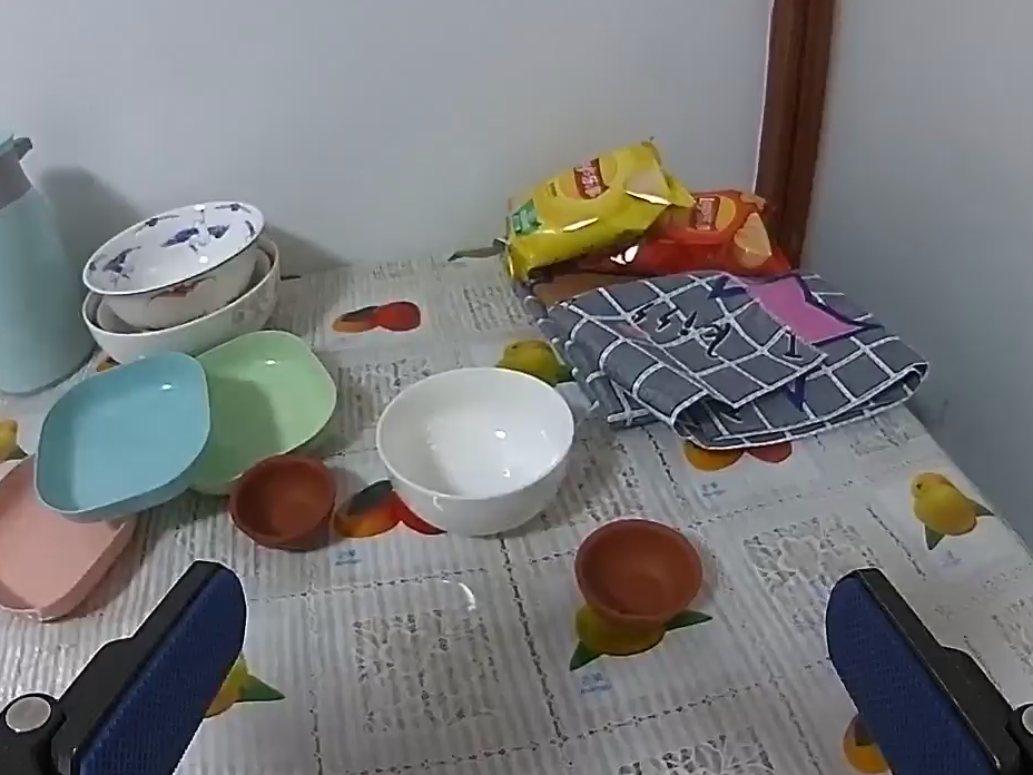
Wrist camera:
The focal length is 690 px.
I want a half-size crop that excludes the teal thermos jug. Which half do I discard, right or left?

Left

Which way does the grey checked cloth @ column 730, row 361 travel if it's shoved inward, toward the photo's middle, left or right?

Left

